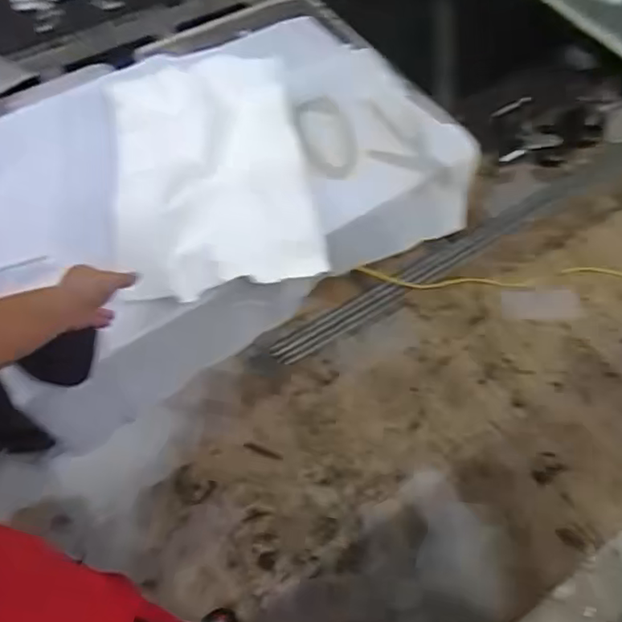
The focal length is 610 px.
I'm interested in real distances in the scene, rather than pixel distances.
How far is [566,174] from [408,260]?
0.697 metres

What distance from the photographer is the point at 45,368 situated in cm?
82.6

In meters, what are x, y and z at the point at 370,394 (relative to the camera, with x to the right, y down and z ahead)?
(0.161, 0.227, 1.671)

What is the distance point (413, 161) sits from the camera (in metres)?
1.075

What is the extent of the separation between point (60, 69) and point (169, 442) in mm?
879

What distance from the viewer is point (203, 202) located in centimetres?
91.5

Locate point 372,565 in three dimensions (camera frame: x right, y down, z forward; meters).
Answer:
(0.144, 0.595, 1.434)

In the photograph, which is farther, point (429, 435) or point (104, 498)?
point (429, 435)

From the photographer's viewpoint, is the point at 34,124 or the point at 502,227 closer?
the point at 34,124

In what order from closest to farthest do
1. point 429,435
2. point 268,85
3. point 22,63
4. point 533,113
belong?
point 268,85 → point 22,63 → point 429,435 → point 533,113

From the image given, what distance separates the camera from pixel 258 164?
3.149 ft

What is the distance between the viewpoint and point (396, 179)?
41.37 inches

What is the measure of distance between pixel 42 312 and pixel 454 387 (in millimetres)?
1276

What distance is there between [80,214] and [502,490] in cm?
118.3

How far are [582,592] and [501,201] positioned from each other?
1.560 m

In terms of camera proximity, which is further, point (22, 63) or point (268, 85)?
point (22, 63)

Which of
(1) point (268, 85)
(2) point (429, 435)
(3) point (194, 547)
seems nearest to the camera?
(1) point (268, 85)

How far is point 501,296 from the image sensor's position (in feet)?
6.118

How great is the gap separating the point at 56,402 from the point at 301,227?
1.391 feet

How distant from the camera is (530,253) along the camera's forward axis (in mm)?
1942

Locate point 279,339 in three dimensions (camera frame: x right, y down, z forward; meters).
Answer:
(-0.090, 0.081, 1.732)

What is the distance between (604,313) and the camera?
183.5cm

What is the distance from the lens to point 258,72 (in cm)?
102.3
